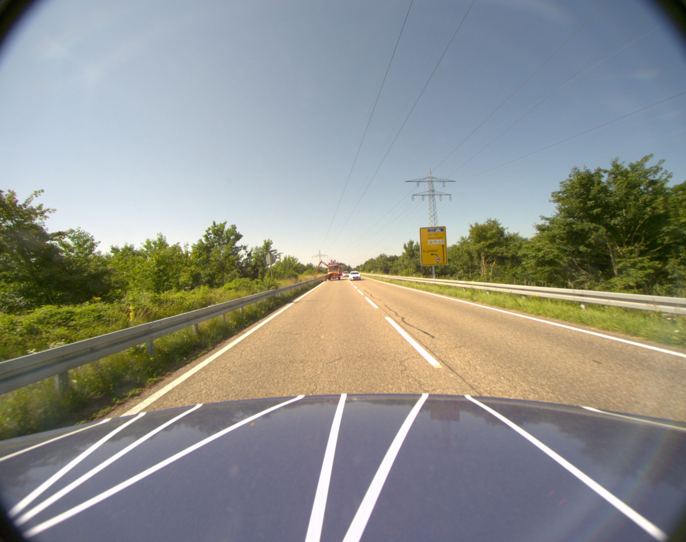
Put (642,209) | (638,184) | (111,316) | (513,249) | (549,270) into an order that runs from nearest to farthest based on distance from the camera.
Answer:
(111,316)
(638,184)
(642,209)
(549,270)
(513,249)

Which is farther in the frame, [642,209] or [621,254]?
[621,254]

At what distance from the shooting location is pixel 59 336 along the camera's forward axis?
601 centimetres

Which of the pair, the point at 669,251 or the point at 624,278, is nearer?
the point at 624,278

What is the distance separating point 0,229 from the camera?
832cm

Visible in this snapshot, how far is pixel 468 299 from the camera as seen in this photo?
10.8 m

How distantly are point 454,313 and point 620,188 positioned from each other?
9904 millimetres

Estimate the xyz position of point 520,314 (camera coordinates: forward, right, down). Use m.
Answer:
(7.60, 5.56, 1.30)

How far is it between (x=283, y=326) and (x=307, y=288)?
13297 mm

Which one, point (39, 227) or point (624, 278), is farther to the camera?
point (624, 278)

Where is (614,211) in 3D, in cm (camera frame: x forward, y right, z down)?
(1122, 1258, -288)

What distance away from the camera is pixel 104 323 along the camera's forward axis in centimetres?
713

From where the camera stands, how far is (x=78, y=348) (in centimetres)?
600

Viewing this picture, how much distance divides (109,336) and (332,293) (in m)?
12.8

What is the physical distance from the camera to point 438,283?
51.2 feet

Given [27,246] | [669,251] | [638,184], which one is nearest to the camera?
[27,246]

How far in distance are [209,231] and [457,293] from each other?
1386 inches

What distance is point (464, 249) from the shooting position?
2928 cm

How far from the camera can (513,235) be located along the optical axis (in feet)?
83.2

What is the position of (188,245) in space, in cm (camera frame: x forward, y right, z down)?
(2004, -1299, -233)

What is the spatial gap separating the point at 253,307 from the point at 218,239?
30589 millimetres

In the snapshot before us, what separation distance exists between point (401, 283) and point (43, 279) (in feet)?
69.6

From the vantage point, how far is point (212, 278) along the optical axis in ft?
63.0
